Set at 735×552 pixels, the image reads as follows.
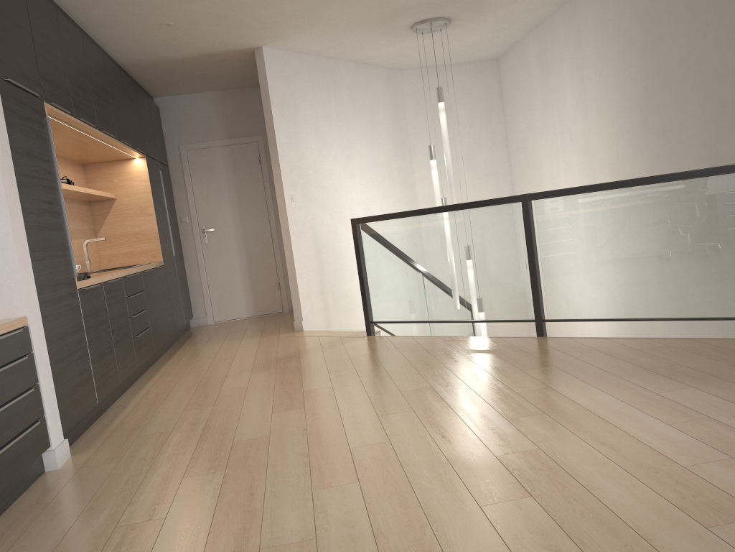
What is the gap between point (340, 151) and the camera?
6722 millimetres

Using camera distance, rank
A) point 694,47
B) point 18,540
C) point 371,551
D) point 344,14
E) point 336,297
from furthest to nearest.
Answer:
point 336,297 > point 344,14 > point 694,47 > point 18,540 > point 371,551

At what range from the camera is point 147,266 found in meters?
5.61

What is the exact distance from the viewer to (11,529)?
242cm

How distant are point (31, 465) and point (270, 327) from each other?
12.6 feet

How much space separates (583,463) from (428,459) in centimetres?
59

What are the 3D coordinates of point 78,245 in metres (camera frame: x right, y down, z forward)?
(-2.57, -0.27, 5.67)

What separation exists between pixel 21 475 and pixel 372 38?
488 centimetres

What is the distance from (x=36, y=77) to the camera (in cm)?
358

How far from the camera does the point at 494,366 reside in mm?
3837

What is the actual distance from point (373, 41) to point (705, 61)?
3.16 metres

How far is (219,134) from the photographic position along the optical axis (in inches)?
294

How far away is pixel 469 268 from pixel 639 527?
3.03 metres

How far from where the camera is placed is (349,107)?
22.6 ft

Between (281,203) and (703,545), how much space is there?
4925mm

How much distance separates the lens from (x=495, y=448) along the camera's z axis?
8.38 feet

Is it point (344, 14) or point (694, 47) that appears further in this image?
point (344, 14)

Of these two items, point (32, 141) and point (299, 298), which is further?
point (299, 298)

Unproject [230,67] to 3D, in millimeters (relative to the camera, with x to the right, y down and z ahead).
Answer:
(-1401, -2128, 6520)

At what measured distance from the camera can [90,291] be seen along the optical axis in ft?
13.0

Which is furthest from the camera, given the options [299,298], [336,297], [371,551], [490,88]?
[490,88]

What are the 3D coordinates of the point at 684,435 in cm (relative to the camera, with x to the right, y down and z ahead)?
(121, 61, 243)

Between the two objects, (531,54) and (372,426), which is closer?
(372,426)
